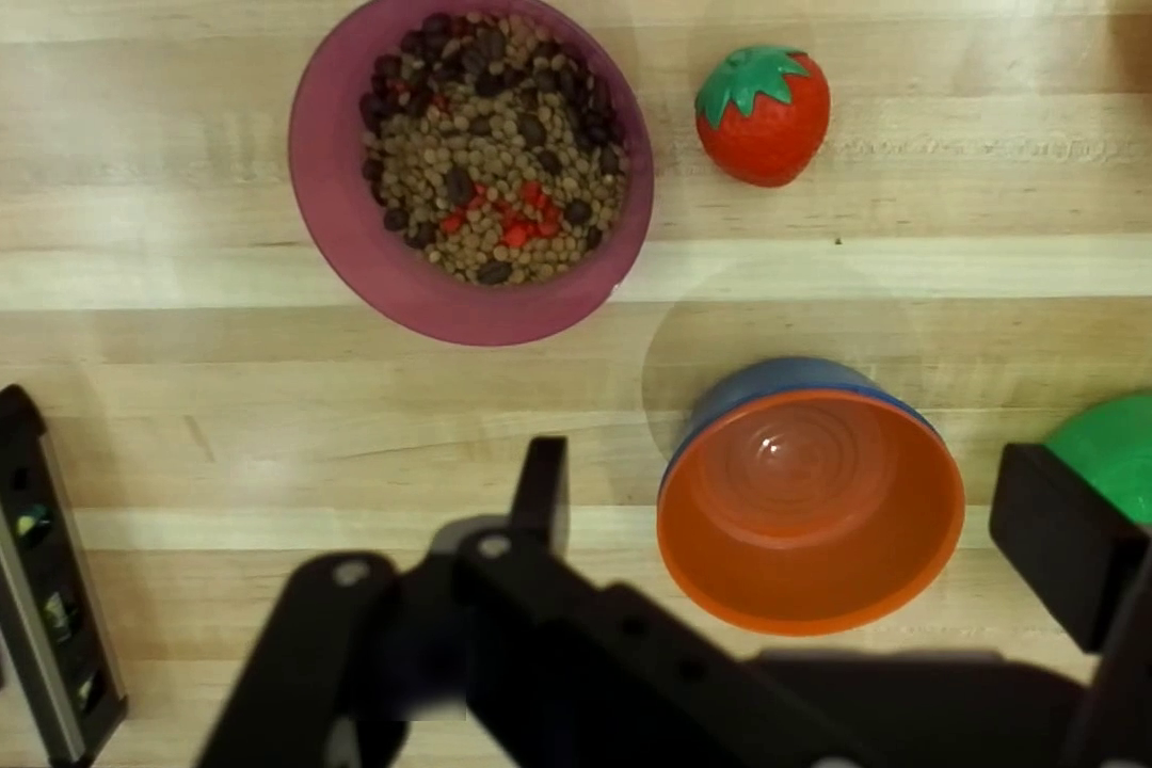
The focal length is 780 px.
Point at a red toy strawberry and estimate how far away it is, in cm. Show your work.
Pixel: (769, 139)
Edges: (762, 46), (762, 187)
Size in the image = 187 - 46 = 141 px
True size ≈ 4.5 cm
Depth = focal length × true size / size in the image = 780 × 4.5 / 141 = 24.9 cm
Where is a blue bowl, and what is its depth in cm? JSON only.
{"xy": [774, 374], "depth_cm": 31.0}
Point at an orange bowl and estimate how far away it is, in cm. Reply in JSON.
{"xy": [811, 581], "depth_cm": 34.5}
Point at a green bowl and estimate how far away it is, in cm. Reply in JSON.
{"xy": [1140, 444], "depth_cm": 30.9}
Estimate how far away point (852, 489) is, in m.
0.354
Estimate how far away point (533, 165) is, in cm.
27.8
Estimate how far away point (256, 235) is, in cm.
31.5
